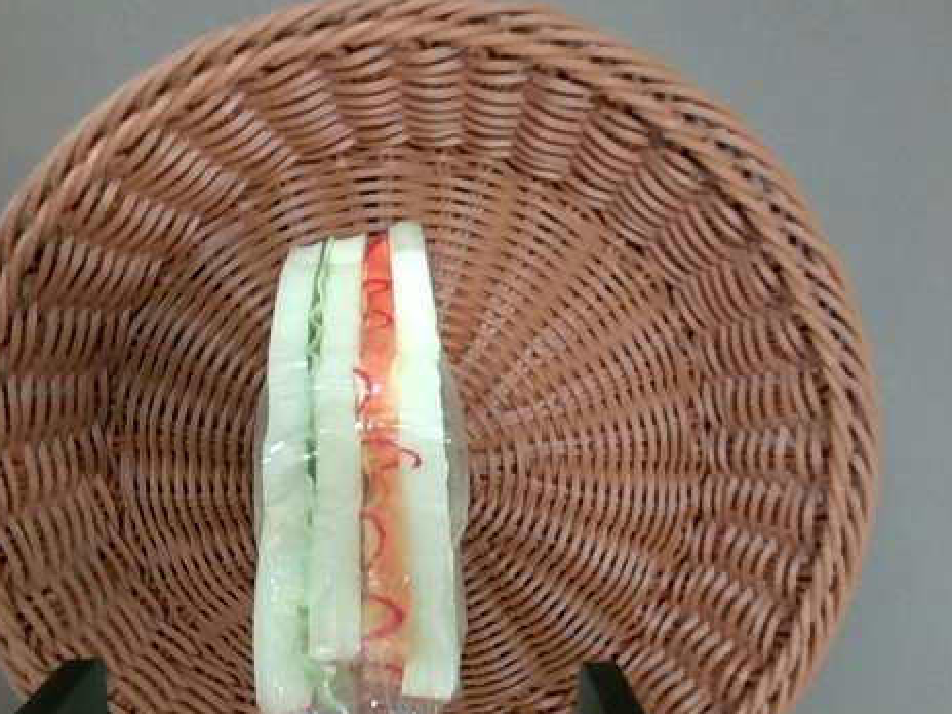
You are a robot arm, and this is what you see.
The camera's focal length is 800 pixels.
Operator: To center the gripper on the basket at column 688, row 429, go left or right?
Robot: Right.
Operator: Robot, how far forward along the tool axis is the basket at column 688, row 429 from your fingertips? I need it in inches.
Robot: 5.1 inches.
